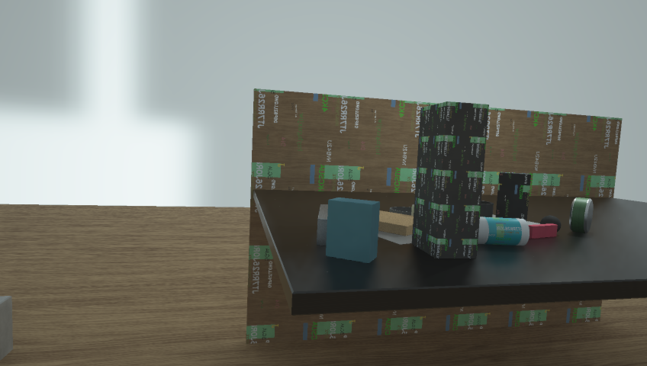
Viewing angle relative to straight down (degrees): 85
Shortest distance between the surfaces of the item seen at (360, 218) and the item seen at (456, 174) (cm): 9.8
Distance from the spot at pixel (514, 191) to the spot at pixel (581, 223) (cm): 16.8
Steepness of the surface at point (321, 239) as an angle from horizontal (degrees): 90
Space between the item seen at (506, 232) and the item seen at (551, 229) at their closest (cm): 7.5
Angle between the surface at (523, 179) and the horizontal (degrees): 90
